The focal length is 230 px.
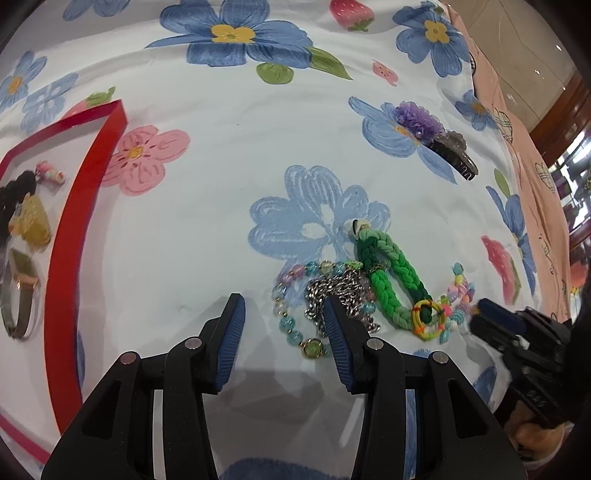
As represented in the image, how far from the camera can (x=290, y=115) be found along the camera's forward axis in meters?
0.193

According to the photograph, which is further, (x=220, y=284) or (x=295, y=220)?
(x=295, y=220)

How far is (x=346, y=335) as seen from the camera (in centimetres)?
8.4

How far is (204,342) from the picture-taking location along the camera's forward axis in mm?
76

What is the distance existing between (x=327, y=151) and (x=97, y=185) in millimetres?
189

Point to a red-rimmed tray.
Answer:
(88, 206)

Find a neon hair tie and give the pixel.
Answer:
[428,319]

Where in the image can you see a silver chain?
(340, 291)

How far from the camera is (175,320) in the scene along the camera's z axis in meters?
0.105

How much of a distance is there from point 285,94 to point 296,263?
0.186 m

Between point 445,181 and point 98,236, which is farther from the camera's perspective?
point 445,181

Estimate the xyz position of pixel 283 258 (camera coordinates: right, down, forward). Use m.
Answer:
(-0.001, 0.009, 0.136)

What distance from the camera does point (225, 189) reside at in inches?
5.74

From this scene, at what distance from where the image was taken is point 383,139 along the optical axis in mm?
214

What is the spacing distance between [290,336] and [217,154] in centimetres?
13.5

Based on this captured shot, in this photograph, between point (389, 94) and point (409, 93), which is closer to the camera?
point (389, 94)

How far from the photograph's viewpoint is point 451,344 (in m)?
0.128

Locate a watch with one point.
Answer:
(18,291)

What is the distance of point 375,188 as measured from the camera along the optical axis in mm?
180

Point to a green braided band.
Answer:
(391, 277)

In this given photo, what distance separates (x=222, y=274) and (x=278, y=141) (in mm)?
117

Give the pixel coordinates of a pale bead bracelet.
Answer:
(291, 328)

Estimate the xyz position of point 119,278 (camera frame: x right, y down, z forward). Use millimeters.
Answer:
(-96, 20, 106)
